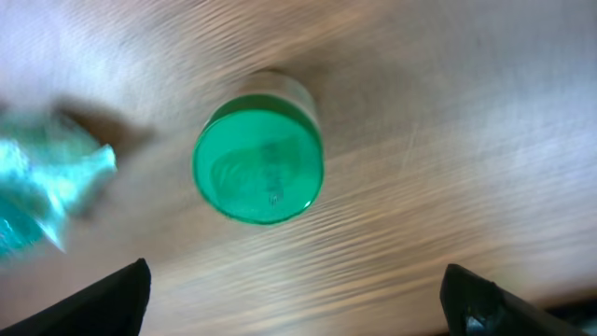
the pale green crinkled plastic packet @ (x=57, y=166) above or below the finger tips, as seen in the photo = above
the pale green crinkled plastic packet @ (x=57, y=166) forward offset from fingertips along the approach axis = 10.2 centimetres
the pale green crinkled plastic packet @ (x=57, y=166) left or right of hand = left
